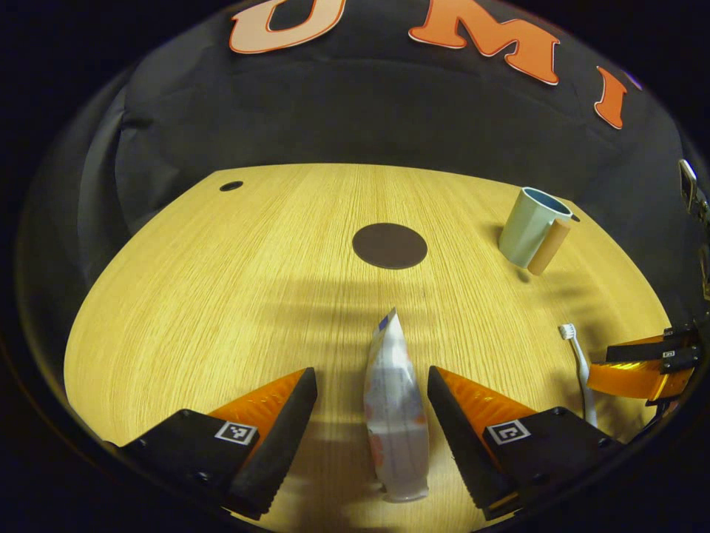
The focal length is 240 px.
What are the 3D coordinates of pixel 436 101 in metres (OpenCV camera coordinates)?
(0.161, -0.397, 0.359)

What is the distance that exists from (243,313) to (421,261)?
0.202m

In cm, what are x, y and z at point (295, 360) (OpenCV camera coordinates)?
(-4.8, 8.4, 17.1)

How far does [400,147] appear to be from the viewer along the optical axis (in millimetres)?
466

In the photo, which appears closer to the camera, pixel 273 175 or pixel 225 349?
pixel 225 349

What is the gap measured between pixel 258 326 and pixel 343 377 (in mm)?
90

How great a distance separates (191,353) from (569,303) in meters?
0.431

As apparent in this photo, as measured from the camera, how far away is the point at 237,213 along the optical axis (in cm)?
34.9

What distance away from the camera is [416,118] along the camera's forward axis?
0.400 m

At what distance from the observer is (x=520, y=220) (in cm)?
24.2

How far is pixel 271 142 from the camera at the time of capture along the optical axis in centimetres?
45.8

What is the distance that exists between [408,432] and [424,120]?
0.566 m

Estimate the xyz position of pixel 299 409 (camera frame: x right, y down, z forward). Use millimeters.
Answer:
(-32, 87, 104)

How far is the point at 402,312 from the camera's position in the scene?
0.689ft

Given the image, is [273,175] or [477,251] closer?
[477,251]

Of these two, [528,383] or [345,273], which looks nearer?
[528,383]

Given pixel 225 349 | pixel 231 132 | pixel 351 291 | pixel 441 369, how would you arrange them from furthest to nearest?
pixel 231 132
pixel 351 291
pixel 225 349
pixel 441 369

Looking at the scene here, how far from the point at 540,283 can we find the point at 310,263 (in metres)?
0.292

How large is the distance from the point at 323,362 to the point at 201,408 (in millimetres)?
117

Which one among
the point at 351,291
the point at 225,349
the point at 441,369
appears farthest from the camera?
the point at 351,291

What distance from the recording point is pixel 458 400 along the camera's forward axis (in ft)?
0.312

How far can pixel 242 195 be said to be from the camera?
40.6 centimetres

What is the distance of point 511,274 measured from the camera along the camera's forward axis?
25.2 centimetres
